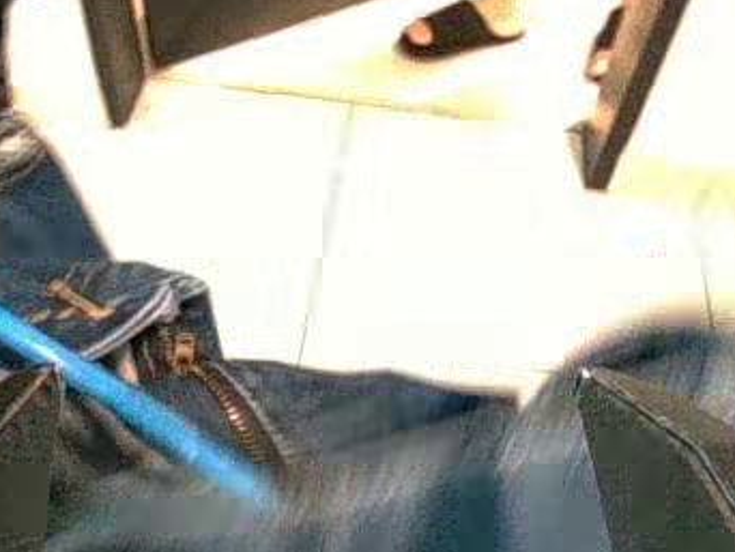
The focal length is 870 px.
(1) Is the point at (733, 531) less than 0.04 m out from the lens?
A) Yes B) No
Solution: B
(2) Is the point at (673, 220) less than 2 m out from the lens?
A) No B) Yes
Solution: B
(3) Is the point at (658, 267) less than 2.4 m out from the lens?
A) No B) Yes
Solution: B
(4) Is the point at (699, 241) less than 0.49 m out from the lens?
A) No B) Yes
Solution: A
